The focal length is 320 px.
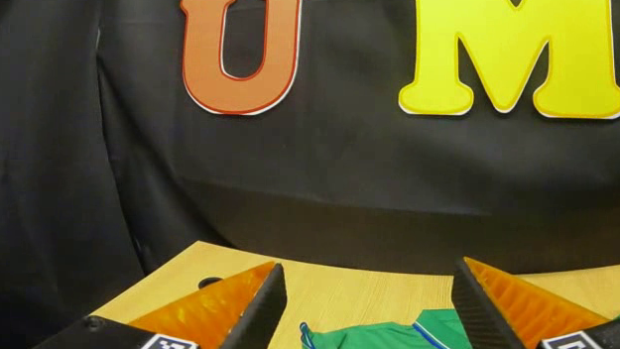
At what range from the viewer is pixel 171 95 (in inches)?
21.25

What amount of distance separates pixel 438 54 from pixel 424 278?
1.252ft

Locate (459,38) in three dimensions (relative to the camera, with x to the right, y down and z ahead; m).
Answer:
(0.179, -0.186, 0.319)

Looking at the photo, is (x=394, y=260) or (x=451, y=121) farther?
(x=394, y=260)

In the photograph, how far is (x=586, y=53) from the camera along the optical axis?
24.9cm

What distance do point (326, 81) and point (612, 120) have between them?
400 millimetres

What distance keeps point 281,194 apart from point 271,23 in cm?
29.9

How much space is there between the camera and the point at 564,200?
328 mm

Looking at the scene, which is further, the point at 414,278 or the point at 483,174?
the point at 414,278

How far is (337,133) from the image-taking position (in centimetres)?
43.1

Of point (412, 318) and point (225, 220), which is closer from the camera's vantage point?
point (412, 318)

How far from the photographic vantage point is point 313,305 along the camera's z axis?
441 mm

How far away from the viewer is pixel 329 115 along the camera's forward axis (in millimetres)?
429

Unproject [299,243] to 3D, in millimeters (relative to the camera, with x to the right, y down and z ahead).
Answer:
(-21, 132, 528)

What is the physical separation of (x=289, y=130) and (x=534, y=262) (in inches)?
17.31

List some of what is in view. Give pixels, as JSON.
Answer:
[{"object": "collar", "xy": [434, 335]}]

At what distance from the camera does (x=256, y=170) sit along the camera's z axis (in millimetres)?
506

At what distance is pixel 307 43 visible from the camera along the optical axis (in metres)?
0.41
